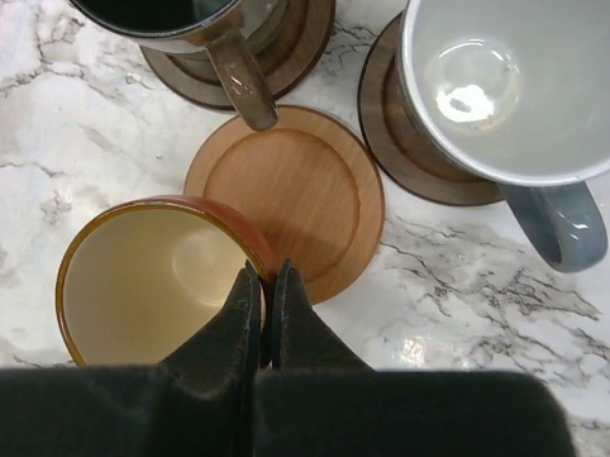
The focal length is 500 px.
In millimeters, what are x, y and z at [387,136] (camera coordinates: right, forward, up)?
(35, 209, 39)

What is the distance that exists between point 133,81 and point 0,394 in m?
0.216

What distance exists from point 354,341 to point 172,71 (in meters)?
0.146

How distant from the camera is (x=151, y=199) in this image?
13.4 cm

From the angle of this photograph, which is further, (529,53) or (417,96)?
(529,53)

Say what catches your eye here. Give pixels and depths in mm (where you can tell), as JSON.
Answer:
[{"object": "bare light wooden coaster", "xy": [292, 191], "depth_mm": 218}, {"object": "grey-white cup", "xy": [544, 36]}, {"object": "small orange cup", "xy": [146, 287], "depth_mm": 166}]

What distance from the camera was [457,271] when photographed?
220 millimetres

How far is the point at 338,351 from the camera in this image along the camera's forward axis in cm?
8.7

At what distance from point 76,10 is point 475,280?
0.219 m

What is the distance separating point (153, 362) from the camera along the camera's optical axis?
160mm

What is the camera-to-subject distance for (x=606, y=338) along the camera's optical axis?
0.710 ft

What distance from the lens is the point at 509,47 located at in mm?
188

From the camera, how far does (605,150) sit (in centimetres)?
12.3

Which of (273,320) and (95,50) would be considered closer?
(273,320)

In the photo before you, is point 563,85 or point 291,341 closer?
point 291,341

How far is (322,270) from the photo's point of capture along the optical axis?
22.0 centimetres

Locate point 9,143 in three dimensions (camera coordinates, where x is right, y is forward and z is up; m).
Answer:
(-0.144, 0.237, 0.041)
